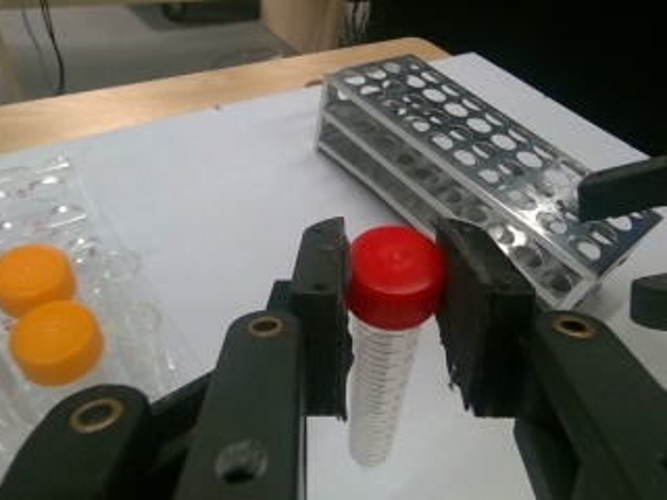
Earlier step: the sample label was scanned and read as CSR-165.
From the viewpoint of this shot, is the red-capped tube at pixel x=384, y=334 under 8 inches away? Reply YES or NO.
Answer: YES
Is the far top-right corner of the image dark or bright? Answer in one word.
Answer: Dark
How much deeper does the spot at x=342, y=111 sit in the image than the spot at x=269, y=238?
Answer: approx. 2.0 inches
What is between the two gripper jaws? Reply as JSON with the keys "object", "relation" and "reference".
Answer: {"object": "red-capped tube", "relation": "between", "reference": "gripper jaws"}
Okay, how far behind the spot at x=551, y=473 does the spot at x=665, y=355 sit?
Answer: approx. 9.6 inches
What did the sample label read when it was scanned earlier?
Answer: The sample label read CSR-165.
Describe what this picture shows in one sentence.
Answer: A black gripper holds a clear tube with a red cap above a white surface, with a metal rack behind it and orange-capped tubes in a clear rack on the left.
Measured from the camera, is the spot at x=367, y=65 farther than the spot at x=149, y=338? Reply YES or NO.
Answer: YES
